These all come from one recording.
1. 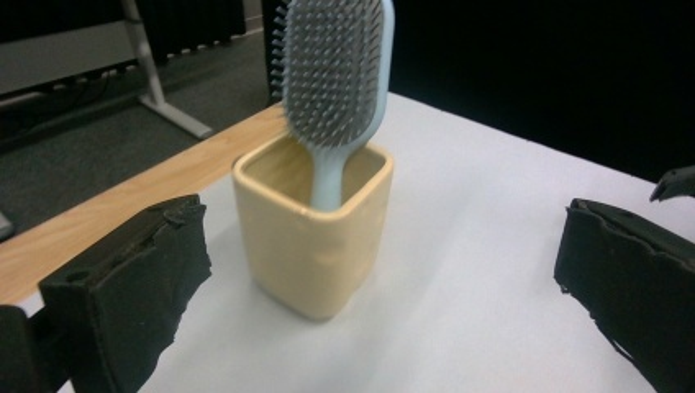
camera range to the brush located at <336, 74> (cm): 22.1
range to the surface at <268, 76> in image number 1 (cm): 208.9
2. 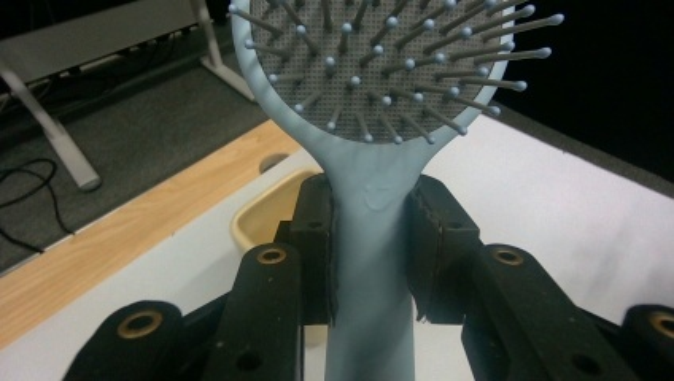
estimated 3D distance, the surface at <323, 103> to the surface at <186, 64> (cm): 203.4
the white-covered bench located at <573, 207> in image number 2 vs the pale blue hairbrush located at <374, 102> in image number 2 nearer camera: pale blue hairbrush
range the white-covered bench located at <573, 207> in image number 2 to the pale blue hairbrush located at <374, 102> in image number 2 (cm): 38.8
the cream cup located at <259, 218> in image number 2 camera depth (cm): 25.1
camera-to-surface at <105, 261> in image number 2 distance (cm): 36.2
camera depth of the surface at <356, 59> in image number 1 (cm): 21.4
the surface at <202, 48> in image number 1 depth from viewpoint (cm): 227.9
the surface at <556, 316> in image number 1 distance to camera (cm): 28.1
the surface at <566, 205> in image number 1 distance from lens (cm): 38.5
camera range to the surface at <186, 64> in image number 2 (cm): 183.4
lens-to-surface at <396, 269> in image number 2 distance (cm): 9.0
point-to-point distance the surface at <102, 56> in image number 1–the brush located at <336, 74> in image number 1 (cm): 167.6
